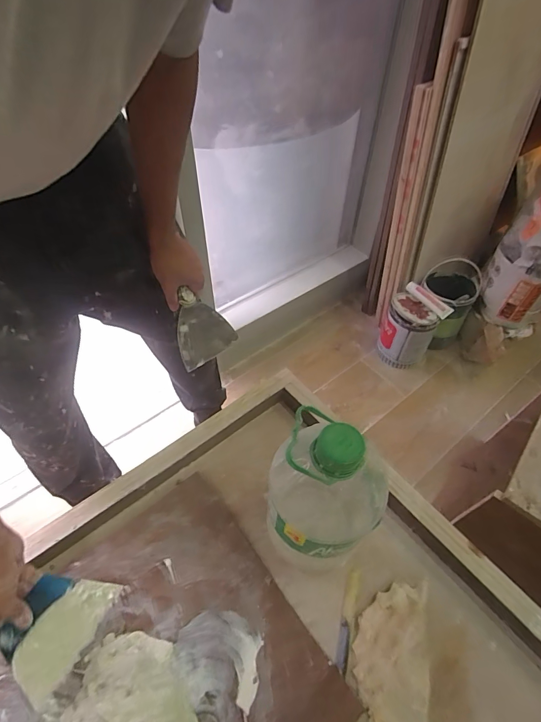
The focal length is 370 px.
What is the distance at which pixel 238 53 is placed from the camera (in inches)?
29.06

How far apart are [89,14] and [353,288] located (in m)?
1.177

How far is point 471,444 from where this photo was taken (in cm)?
101.7

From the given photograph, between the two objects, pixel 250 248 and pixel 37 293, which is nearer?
pixel 37 293

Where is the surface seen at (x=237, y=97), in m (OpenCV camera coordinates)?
(-0.065, -0.535, 0.778)

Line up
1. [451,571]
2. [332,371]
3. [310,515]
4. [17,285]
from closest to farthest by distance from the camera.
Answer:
[310,515] → [17,285] → [451,571] → [332,371]

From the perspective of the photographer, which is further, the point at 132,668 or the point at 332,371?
the point at 332,371

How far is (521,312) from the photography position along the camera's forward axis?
992 millimetres

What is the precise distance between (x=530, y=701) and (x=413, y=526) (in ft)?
0.777

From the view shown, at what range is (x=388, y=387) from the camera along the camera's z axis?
3.814 ft

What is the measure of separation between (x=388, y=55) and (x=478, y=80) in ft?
0.719

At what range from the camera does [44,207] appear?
494 mm

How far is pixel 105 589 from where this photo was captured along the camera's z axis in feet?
1.675

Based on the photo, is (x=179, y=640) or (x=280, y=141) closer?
(x=179, y=640)

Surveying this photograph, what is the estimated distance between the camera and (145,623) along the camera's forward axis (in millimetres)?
513

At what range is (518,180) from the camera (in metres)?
1.111

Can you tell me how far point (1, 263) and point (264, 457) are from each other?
1.653ft

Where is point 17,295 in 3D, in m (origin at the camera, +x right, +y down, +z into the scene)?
(-0.331, -0.084, 0.498)

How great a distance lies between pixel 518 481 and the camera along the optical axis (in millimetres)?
669

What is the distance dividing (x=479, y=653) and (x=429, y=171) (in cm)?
93.8

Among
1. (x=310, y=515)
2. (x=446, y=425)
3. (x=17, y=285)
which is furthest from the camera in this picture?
(x=446, y=425)

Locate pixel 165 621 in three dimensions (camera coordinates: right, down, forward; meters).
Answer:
(-0.147, 0.367, 0.516)

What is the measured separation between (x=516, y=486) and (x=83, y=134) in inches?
31.83
